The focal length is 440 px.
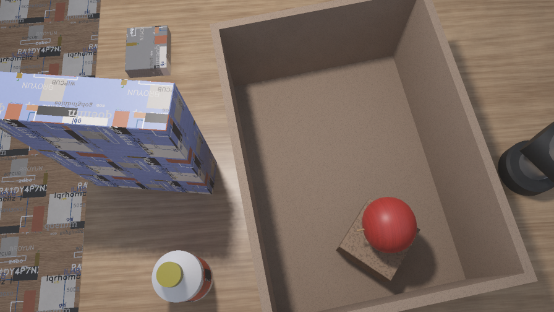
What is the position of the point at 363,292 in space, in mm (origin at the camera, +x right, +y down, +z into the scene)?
(125, 198, 635)

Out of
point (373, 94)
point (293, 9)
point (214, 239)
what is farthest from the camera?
point (373, 94)

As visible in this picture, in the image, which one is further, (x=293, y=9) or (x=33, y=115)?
(x=293, y=9)

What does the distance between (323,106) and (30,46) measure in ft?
5.213

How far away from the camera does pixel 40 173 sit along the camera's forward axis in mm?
1640

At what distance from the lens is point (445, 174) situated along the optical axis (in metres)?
0.634

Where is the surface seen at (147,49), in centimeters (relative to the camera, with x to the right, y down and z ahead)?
(-21.9, -18.1, 74.0)

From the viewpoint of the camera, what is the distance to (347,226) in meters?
0.665

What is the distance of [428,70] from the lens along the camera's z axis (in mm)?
621

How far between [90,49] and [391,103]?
1.482 metres

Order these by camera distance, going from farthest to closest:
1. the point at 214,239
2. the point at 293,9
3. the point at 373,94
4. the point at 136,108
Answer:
the point at 373,94 > the point at 214,239 > the point at 293,9 > the point at 136,108

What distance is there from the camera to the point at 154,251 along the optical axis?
664 mm

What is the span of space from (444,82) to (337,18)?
0.171 meters

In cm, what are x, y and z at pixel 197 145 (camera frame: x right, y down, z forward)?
(-10.2, -1.4, 56.1)

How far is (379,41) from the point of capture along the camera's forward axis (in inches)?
27.47

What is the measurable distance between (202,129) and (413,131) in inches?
13.62

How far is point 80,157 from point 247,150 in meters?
0.255

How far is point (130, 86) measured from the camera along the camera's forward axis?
442mm

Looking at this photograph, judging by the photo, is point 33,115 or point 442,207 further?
point 442,207

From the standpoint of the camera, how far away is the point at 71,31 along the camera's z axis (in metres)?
1.829

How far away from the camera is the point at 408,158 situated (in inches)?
27.38

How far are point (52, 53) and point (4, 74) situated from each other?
1.532 metres
